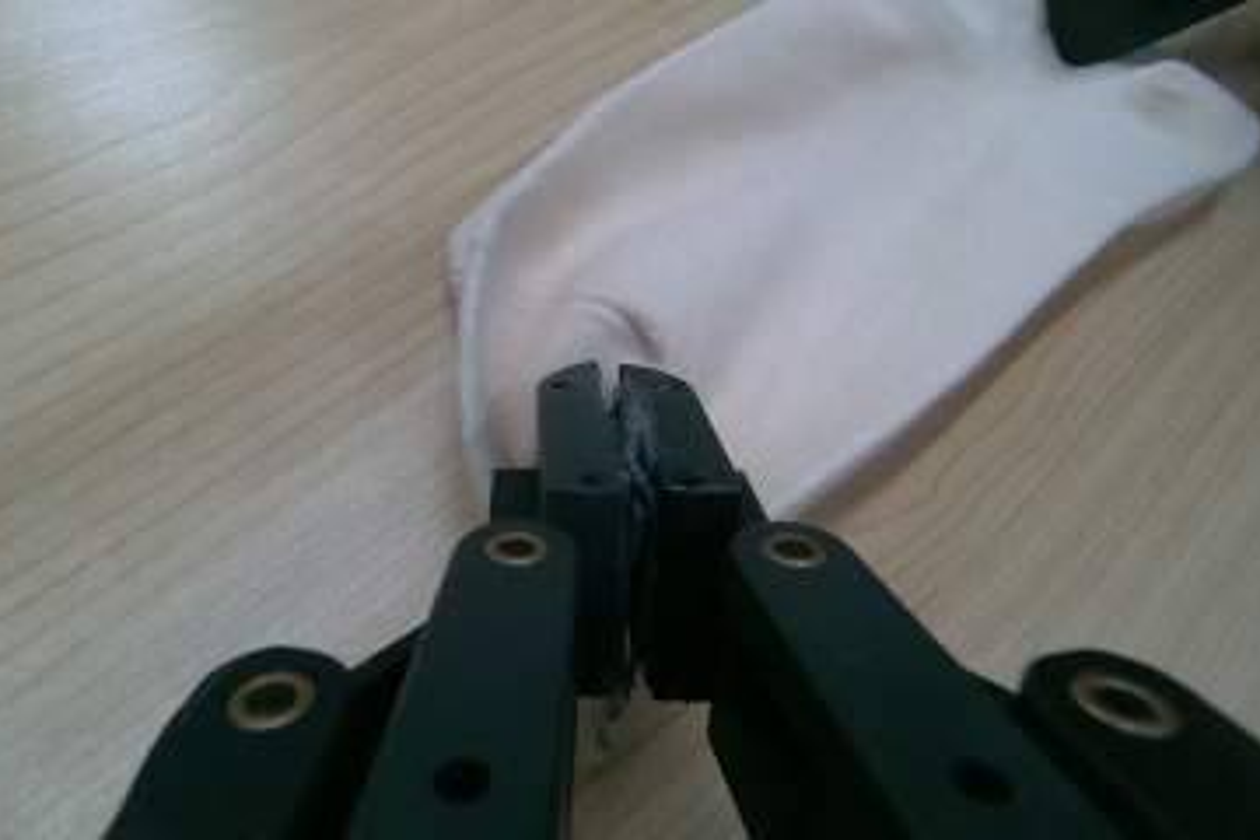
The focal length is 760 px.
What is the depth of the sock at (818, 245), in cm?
13.3
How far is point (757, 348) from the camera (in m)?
0.117
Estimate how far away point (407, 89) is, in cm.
15.3
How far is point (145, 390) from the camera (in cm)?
11.4
